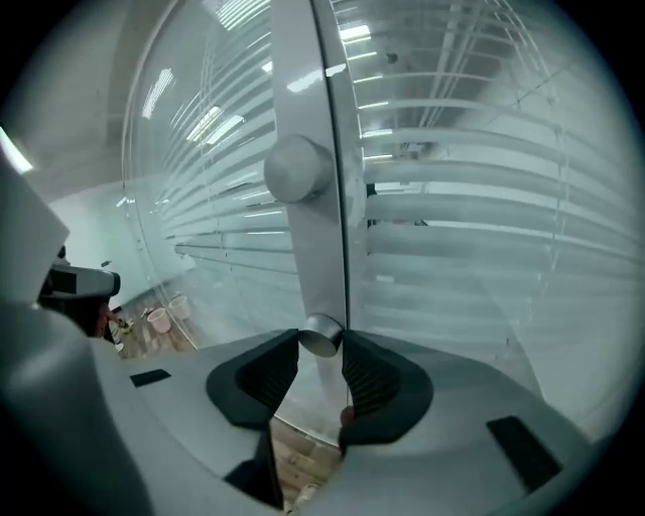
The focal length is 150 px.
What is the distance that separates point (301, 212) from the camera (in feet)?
0.288

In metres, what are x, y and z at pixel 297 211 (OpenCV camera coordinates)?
(-0.015, -0.026, 0.088)

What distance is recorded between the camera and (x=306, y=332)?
99mm

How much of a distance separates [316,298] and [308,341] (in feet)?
0.106

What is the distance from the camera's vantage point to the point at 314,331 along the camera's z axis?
0.319ft

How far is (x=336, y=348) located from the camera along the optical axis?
9.7cm

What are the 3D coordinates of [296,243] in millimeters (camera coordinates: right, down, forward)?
(-17, -8, 96)

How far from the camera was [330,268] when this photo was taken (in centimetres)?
9.5

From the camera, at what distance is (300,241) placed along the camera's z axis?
0.095 meters

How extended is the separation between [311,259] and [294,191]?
4.3cm

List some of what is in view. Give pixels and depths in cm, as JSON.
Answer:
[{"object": "small silver knob", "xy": [321, 336], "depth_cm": 9.7}]

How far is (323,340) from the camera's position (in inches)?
3.84

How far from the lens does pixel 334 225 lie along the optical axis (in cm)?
8.5

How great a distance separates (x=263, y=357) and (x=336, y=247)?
7.2 cm
